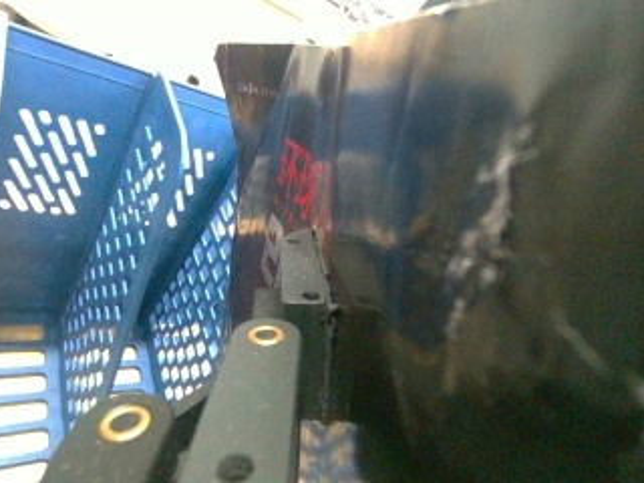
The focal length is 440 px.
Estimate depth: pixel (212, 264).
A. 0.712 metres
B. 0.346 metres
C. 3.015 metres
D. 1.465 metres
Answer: B. 0.346 metres
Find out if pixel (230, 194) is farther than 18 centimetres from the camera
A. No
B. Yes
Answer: B. Yes
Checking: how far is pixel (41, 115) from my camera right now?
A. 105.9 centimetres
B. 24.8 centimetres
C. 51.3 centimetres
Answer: B. 24.8 centimetres
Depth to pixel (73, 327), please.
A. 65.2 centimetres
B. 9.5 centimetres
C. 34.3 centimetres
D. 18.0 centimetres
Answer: C. 34.3 centimetres
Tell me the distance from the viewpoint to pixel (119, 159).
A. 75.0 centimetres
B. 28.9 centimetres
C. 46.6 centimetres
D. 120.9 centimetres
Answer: B. 28.9 centimetres
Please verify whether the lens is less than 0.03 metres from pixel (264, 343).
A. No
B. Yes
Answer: A. No
